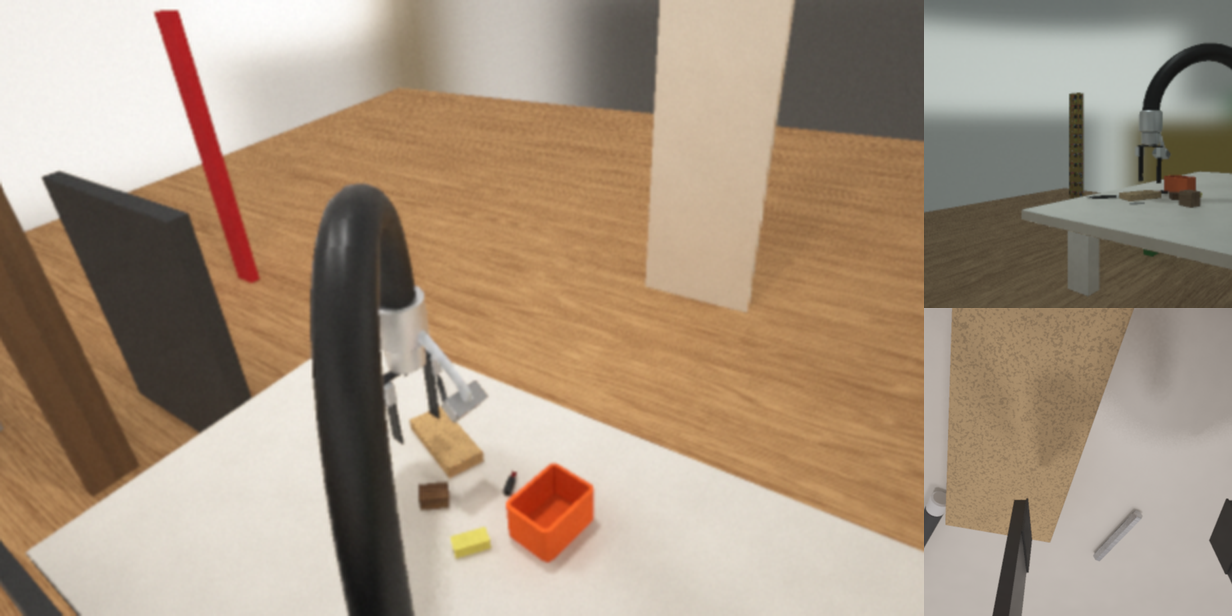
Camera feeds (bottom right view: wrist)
> The box near (1023, 406) is how far from the spot at pixel (1108, 512)?
(A) 10 cm (B) 34 cm (C) 18 cm
(A) 10 cm
> depth from camera for the box near (1023, 406)
(A) 34 cm (B) 21 cm (C) 8 cm (D) 13 cm
(D) 13 cm
> what depth is the spot at pixel (1067, 387) at
(A) 12 cm (B) 2 cm (C) 6 cm (D) 3 cm
(A) 12 cm
